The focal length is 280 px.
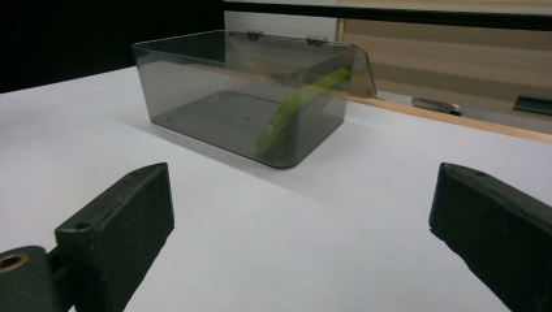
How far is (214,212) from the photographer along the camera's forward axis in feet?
0.753

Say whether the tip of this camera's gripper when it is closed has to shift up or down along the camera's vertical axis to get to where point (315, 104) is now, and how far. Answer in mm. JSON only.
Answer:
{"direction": "up", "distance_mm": 57}

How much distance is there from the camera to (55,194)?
0.247 m

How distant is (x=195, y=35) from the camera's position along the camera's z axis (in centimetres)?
41.2

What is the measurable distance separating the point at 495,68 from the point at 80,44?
5.513ft

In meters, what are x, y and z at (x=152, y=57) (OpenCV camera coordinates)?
(-0.136, -0.109, 0.313)

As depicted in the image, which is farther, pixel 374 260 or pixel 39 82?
pixel 39 82

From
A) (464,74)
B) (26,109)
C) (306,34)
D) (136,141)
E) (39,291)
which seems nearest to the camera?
(39,291)

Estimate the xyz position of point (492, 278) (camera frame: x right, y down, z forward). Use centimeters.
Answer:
(5.6, 3.2, 7.2)

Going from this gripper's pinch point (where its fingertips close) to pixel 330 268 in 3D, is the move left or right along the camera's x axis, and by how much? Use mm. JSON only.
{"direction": "right", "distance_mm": 27}

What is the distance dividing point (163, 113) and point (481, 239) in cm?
34.4

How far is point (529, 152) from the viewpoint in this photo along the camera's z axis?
315 mm

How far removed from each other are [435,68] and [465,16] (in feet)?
1.303

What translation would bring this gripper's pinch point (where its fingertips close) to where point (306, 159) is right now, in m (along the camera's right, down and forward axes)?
(0.024, -0.002, 0.189)

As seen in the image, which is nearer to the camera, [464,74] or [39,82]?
[39,82]

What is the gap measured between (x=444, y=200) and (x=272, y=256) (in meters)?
0.131

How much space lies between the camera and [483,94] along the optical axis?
3.853ft

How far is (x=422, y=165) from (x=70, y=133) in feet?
1.351

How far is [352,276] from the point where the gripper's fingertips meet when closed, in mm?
105

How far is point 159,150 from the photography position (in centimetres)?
31.5

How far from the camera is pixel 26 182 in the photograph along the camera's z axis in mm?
261

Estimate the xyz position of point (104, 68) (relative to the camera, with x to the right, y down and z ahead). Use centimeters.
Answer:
(-76.9, -39.4, 126.5)

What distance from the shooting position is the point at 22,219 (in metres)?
0.220

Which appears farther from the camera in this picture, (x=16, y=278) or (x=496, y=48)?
(x=496, y=48)

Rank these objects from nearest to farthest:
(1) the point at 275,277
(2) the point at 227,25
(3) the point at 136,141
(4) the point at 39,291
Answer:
(4) the point at 39,291
(1) the point at 275,277
(3) the point at 136,141
(2) the point at 227,25

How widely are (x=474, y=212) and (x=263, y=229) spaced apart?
0.515 feet

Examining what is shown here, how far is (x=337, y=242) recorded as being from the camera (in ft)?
0.666
